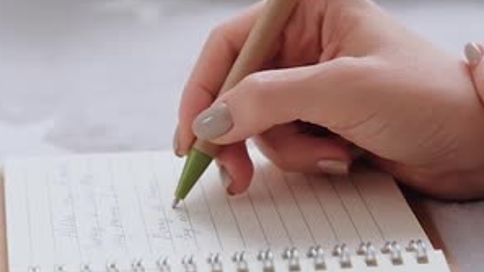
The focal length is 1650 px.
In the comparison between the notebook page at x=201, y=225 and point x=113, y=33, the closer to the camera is the notebook page at x=201, y=225.
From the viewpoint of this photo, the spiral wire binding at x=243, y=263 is 54.2 cm away.
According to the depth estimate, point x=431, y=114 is 57.2 cm from the camera.
